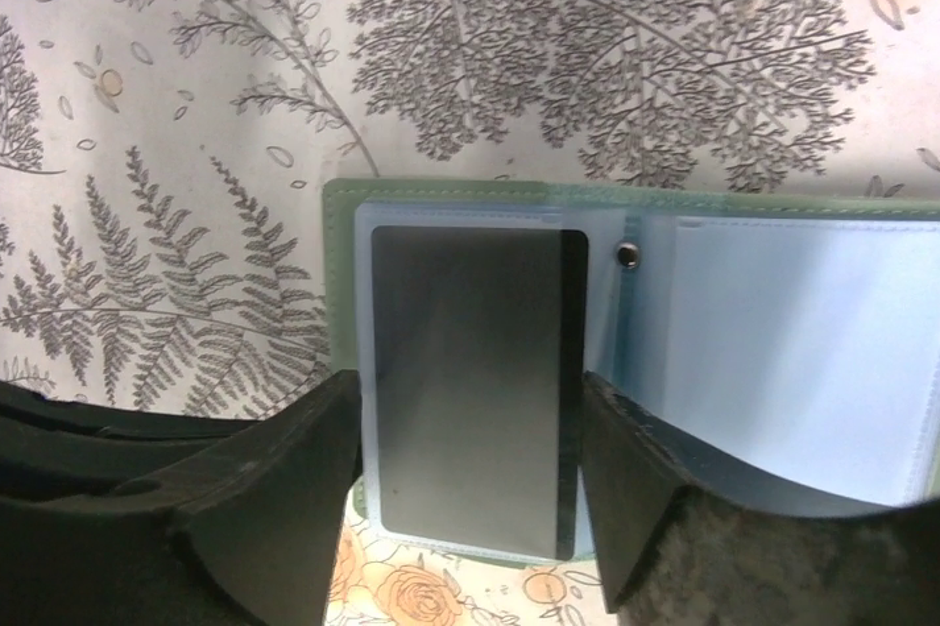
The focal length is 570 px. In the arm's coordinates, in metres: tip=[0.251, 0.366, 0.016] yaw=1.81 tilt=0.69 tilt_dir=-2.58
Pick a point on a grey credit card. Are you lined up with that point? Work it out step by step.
Grey credit card: at (480, 289)
Where the gripper would land, going straight down: (465, 386)
Error right in the picture: about 0.005 m
Error up in the picture: about 0.026 m
Picture right, in the arm's axes = (cos(yaw), sin(yaw)) = (cos(1.81), sin(1.81)) = (-0.237, 0.972)
Picture up, in the arm's axes = (-sin(yaw), cos(yaw)) = (-0.972, -0.237)
Move = error right * picture right + error up * picture up = 0.005 * (-0.237, 0.972) + 0.026 * (-0.972, -0.237) = (-0.026, -0.001) m
Goal = tip + move = (0.251, 0.366) + (-0.026, -0.001) = (0.225, 0.365) m
Length of the move = sqrt((-0.026)^2 + (-0.001)^2) = 0.026 m
Lined up (within 0.02 m)? 0.026 >= 0.02, so no
